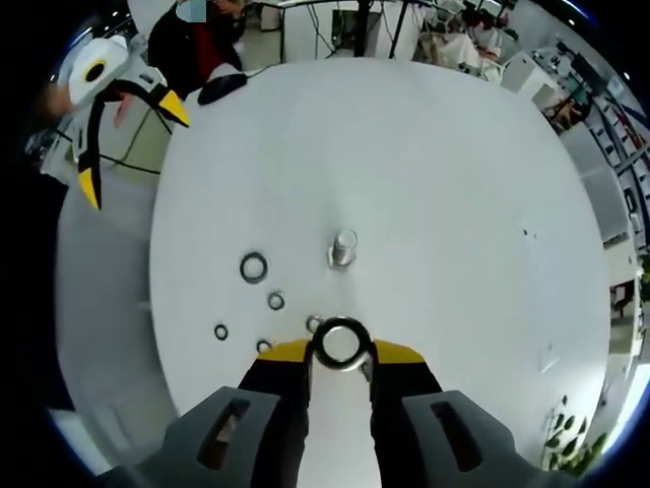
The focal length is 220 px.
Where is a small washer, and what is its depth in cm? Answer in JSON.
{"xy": [254, 258], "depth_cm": 23.2}
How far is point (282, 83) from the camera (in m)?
0.319
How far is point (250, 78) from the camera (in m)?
0.327
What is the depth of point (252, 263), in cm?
23.1
